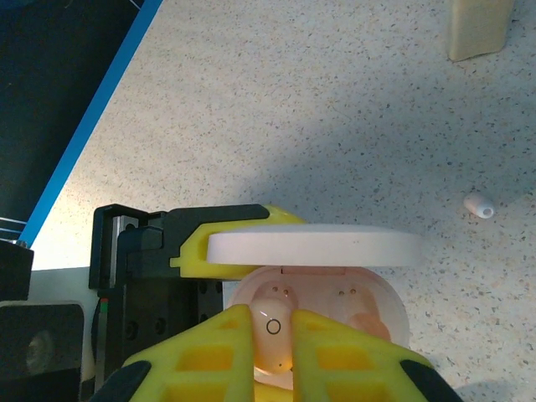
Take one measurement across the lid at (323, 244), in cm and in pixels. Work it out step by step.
Real size ≈ 5.4 cm
Edge pixels: (209, 243), (420, 246)
Apparent size = √((420 − 209)² + (246 − 243)²) = 211 px
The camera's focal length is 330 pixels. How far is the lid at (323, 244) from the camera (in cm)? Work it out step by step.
Distance from the camera = focal length × real size / apparent size = 330 × 5.4 / 211 = 8.4 cm
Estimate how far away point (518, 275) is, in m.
0.233
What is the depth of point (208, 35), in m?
0.459
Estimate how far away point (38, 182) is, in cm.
56.1
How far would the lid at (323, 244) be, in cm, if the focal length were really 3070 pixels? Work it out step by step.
Distance from the camera = focal length × real size / apparent size = 3070 × 5.4 / 211 = 78.6 cm
